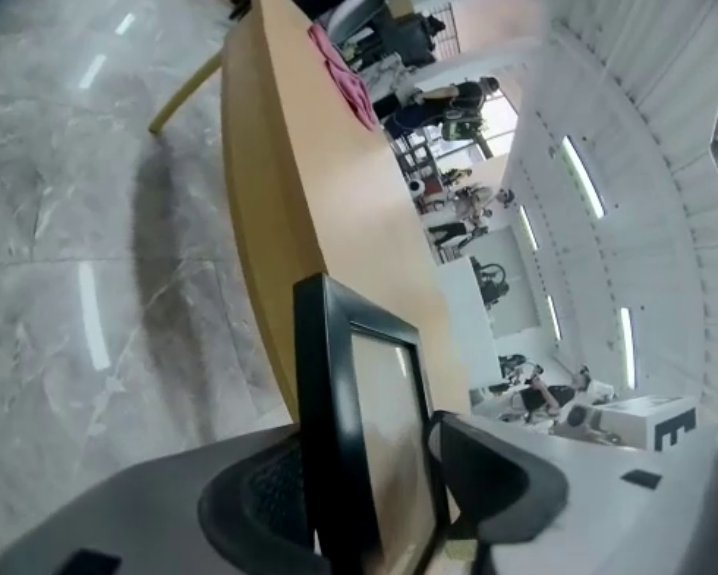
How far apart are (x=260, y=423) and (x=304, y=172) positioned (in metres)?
0.559

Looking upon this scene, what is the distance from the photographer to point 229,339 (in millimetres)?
490

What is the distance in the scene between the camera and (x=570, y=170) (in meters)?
2.462

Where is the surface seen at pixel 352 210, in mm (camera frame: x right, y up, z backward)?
(-5, 58, -166)

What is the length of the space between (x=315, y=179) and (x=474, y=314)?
111.1 centimetres

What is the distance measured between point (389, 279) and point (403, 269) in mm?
65

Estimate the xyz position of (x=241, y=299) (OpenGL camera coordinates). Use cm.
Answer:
(-31.2, -2.8, -55.8)

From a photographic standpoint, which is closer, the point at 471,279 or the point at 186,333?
the point at 186,333

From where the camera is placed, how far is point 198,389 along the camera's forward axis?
38.3cm

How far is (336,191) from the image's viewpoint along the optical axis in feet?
0.495

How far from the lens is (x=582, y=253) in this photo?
9.324 feet

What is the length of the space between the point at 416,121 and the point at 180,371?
97.65 inches

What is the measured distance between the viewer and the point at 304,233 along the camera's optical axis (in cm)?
11.5

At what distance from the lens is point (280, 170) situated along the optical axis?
123mm

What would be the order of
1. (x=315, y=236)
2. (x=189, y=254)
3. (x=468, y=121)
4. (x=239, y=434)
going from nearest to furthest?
(x=315, y=236) < (x=239, y=434) < (x=189, y=254) < (x=468, y=121)

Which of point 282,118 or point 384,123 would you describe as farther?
point 384,123

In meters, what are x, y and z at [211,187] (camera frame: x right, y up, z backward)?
(-0.427, 0.297, -0.572)

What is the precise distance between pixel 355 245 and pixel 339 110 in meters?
0.218

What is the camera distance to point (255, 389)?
495mm

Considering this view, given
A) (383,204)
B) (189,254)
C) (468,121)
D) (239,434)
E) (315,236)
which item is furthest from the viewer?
(468,121)

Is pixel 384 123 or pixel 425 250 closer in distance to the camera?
pixel 425 250

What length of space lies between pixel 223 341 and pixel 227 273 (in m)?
0.177

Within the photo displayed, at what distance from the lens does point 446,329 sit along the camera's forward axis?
405 mm
